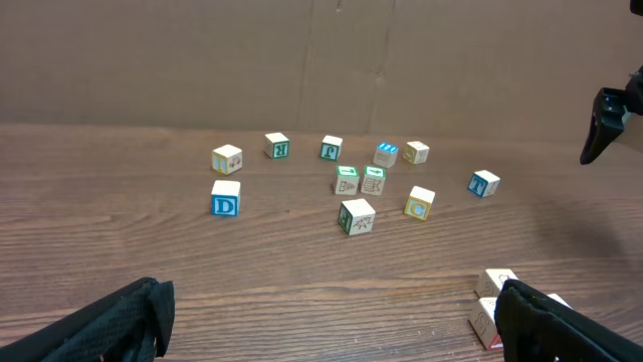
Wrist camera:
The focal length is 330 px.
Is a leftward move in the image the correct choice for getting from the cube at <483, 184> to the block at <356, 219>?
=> yes
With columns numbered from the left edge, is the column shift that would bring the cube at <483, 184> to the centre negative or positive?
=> negative
